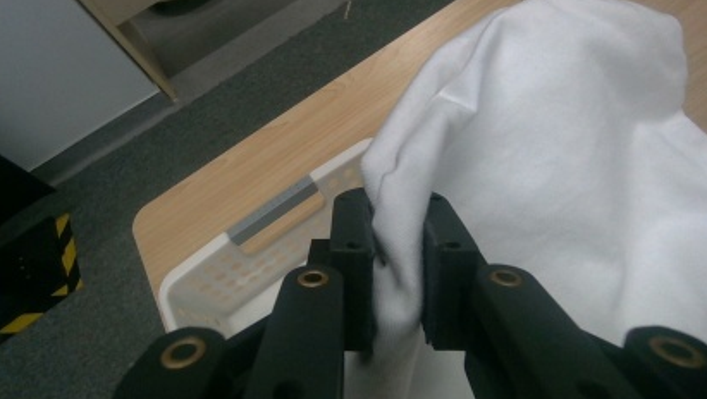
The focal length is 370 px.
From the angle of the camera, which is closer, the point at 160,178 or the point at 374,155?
the point at 374,155

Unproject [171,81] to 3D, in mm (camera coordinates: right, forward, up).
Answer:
(-747, 1511, 483)

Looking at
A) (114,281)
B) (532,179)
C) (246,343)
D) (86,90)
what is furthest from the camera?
(86,90)

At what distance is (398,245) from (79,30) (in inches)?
57.35

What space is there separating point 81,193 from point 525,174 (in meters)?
1.59

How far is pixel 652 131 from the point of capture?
0.379 ft

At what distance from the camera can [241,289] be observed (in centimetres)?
32.7

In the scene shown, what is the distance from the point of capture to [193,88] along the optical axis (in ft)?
4.79

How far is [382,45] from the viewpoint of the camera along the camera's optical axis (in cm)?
135.0

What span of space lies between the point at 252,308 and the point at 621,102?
317mm

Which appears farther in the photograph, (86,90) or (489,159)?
(86,90)

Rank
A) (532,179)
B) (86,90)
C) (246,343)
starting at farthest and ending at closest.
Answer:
(86,90) → (532,179) → (246,343)

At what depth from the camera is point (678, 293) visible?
0.10 m

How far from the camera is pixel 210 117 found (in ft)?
4.45

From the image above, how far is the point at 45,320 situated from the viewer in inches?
43.20

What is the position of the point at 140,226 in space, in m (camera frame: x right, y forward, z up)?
(-0.241, 0.417, -0.030)

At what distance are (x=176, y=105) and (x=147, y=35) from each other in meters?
0.57

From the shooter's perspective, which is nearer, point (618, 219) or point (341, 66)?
point (618, 219)

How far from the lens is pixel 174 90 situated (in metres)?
1.48

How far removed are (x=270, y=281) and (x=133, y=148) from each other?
4.232ft

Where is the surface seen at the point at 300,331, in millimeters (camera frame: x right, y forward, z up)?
(-8, 58, -21)

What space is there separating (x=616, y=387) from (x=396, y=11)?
1569 millimetres

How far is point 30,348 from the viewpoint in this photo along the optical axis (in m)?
1.07
